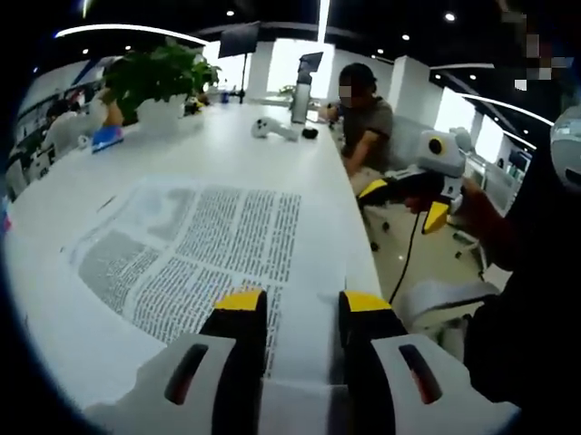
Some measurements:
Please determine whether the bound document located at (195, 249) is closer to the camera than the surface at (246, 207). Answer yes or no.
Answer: Yes
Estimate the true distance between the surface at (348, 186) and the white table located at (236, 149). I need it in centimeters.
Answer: ~24.4cm
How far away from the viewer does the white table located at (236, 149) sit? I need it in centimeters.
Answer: 38.2cm.
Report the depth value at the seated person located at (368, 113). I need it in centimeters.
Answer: 95.5cm, roughly.
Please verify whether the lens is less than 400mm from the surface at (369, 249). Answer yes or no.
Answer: Yes
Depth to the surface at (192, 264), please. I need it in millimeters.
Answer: 129mm or so.
